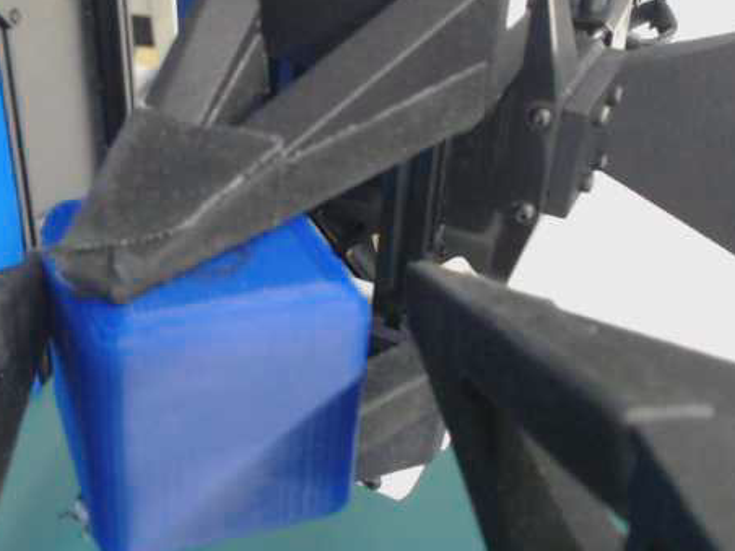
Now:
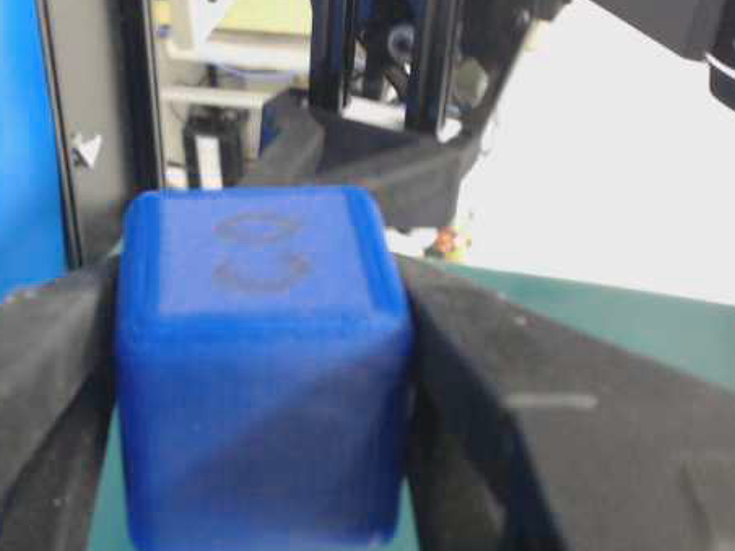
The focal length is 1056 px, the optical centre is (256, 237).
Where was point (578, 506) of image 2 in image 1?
on the gripper
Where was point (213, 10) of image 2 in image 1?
hidden
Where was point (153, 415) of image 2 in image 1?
moved
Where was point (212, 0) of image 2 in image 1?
hidden
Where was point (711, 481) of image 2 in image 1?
on the gripper
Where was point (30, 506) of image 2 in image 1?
on the gripper
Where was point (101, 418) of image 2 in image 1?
on the gripper
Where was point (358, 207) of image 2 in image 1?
moved
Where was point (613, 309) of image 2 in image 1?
hidden
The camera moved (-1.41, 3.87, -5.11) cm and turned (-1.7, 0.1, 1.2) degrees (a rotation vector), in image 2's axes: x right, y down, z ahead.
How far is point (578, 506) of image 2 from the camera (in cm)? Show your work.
Same point in image 1: it moves with the camera, so can't triangulate
Depth by eye ~ 7.8 cm
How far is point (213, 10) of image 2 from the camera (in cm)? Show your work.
Same point in image 1: hidden, so can't triangulate
Depth by eye ~ 111.4 cm
